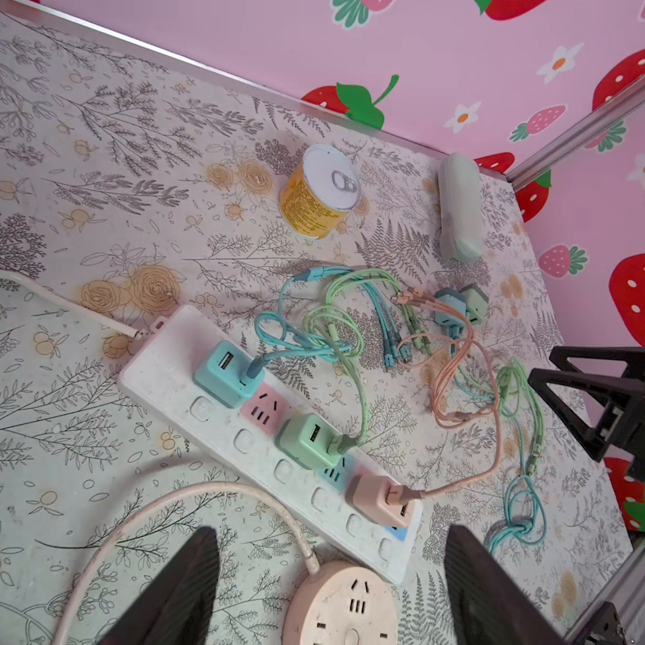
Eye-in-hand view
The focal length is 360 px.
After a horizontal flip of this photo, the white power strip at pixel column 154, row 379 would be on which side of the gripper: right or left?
right

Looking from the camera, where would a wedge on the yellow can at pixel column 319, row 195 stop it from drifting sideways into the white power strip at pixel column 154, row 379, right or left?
left

